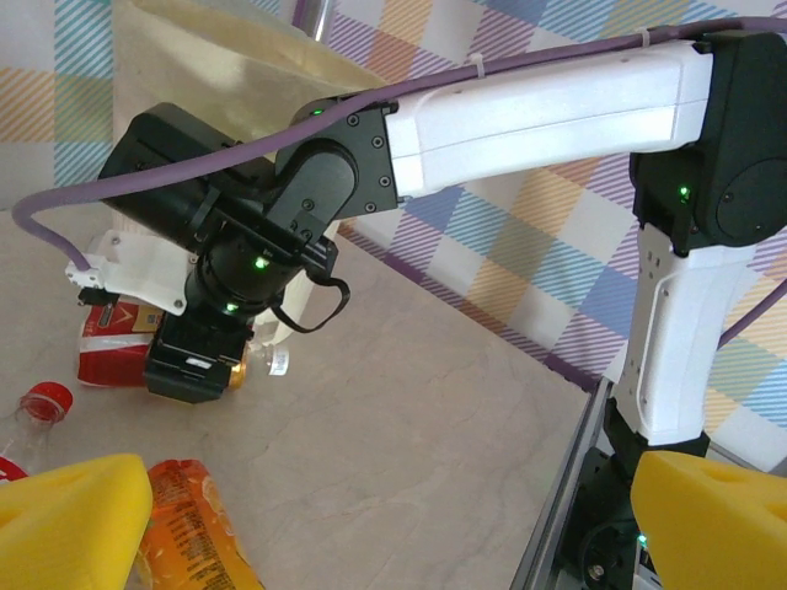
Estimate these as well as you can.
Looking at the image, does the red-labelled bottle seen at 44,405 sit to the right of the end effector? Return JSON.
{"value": false}
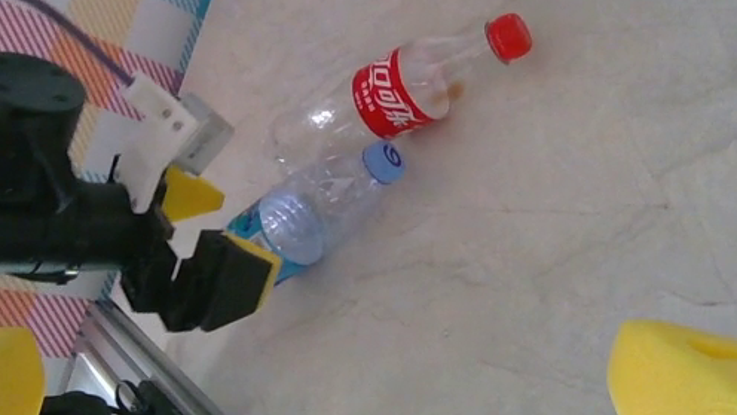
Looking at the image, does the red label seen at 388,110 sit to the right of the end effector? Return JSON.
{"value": true}
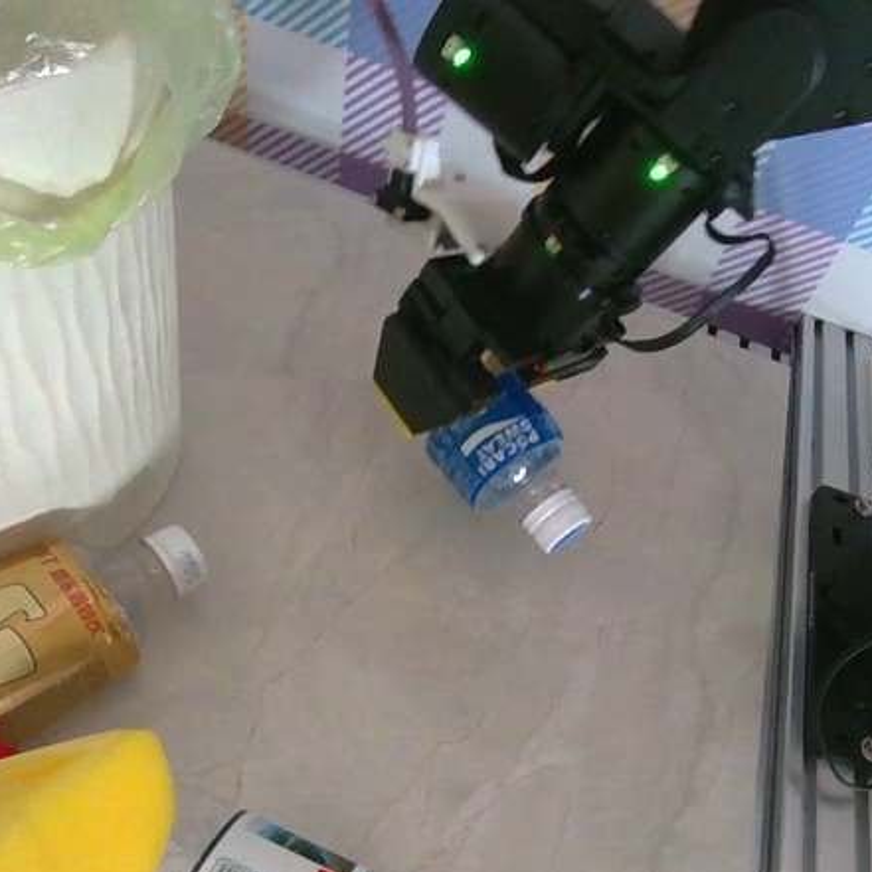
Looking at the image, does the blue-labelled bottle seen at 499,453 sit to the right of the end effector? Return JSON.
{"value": false}
